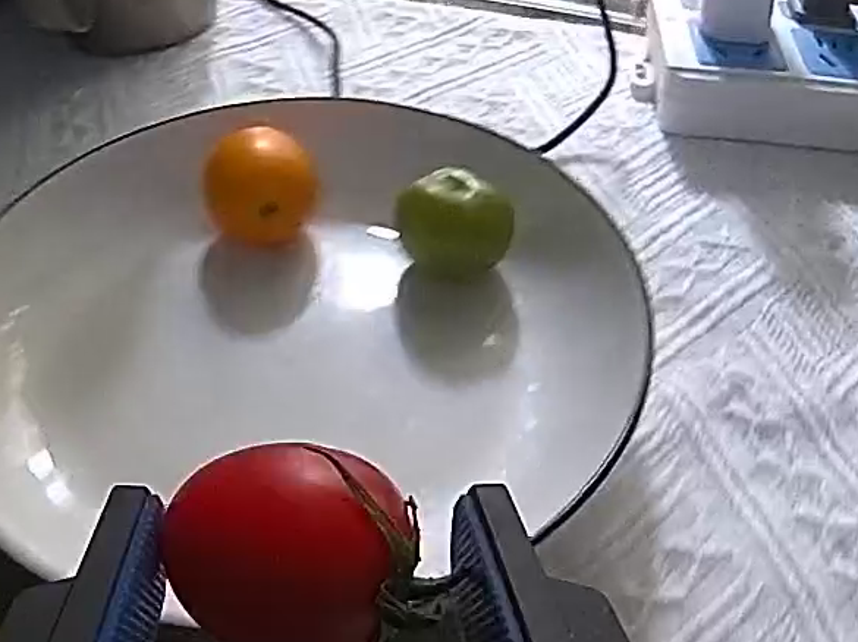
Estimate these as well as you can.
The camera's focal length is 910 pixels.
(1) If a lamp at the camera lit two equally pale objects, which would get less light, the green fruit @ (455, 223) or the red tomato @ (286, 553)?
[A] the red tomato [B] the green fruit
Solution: B
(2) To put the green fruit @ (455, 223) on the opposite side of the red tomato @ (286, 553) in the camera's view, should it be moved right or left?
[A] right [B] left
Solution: B
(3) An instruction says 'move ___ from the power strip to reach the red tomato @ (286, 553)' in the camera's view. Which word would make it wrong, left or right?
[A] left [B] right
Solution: B
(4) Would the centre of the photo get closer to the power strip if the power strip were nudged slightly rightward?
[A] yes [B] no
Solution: B
